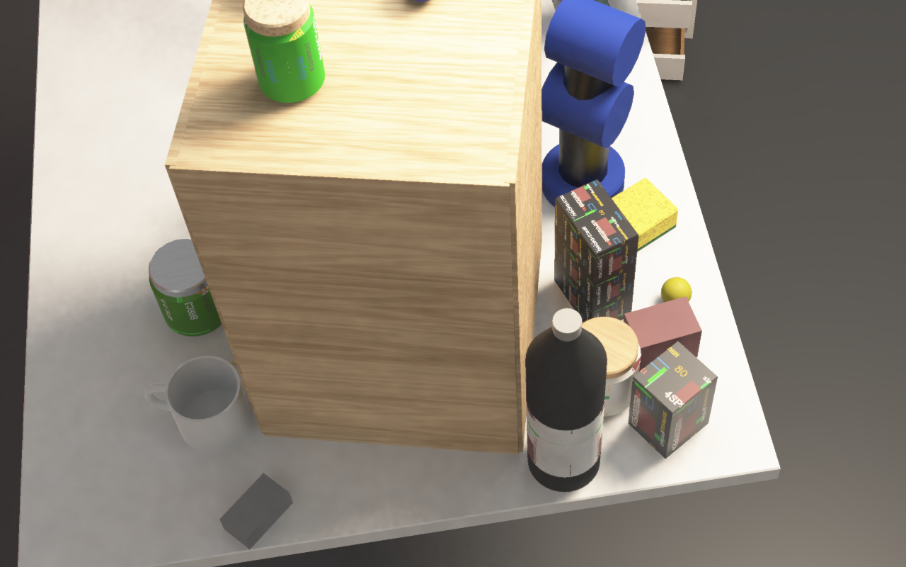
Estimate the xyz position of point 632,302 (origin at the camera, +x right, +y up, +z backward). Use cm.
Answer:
(22.8, -2.4, -175.8)

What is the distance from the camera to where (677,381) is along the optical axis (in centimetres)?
159.5

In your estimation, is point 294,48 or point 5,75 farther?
point 5,75

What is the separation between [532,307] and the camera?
67.13 inches

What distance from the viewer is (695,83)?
10.644ft

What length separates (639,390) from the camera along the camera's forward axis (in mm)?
1610

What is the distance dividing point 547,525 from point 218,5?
59.32 inches

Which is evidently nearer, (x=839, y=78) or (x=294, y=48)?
(x=294, y=48)

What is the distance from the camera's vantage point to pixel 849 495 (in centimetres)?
263.9

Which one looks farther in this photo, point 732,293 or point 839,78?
point 839,78

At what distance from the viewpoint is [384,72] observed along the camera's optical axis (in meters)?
1.332

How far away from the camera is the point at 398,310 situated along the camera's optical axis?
4.722 feet

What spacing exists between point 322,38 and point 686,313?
0.609m

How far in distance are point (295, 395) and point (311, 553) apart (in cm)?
108.9

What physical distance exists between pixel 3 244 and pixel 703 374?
78.17 inches

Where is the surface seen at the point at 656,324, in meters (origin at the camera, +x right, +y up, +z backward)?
(0.250, -0.050, -1.701)

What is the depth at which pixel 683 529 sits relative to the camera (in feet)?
8.594
